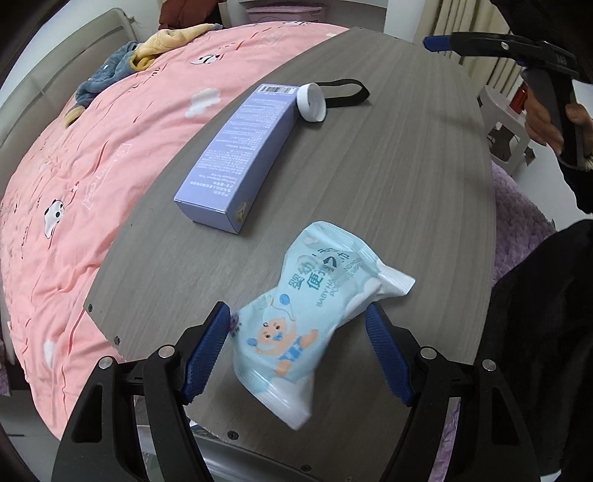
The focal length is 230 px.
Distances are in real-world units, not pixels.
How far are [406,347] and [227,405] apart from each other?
114mm

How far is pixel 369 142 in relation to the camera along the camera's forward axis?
186 millimetres

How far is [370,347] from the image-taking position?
0.422 feet

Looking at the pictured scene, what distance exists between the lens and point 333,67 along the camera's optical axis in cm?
24.7

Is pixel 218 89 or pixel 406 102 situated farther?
pixel 218 89

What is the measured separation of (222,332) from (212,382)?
0.053m

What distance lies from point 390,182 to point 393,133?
2.72 inches

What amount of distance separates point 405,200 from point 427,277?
63 mm

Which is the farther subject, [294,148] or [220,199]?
[294,148]

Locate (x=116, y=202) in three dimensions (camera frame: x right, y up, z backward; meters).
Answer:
(-0.283, 0.079, -0.267)

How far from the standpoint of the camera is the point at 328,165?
177 millimetres

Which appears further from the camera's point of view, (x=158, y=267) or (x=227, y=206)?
(x=158, y=267)

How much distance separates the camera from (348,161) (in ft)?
0.584

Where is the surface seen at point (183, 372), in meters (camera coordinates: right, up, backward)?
(-0.040, -0.042, -0.065)

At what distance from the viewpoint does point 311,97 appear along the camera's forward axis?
0.182m

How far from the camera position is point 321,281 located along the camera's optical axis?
107 mm

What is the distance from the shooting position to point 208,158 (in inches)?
5.64
